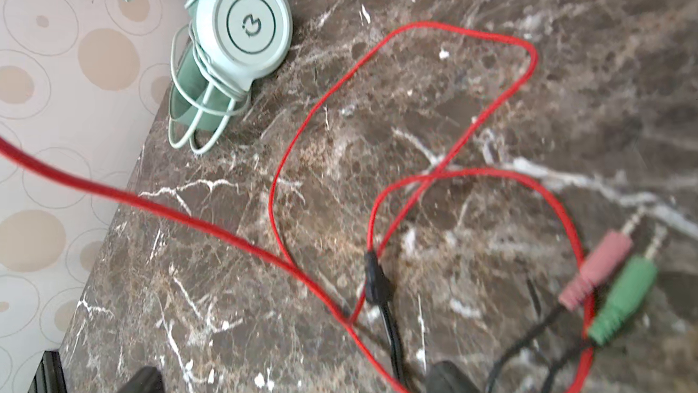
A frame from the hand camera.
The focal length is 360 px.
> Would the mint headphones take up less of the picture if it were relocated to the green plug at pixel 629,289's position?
no
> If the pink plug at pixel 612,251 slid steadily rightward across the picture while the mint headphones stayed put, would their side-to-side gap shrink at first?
no
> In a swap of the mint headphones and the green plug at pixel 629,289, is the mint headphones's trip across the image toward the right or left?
right
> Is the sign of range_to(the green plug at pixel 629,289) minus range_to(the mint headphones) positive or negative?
negative
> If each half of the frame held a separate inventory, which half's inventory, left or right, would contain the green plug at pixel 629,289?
right
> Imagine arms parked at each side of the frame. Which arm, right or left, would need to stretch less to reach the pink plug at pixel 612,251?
right
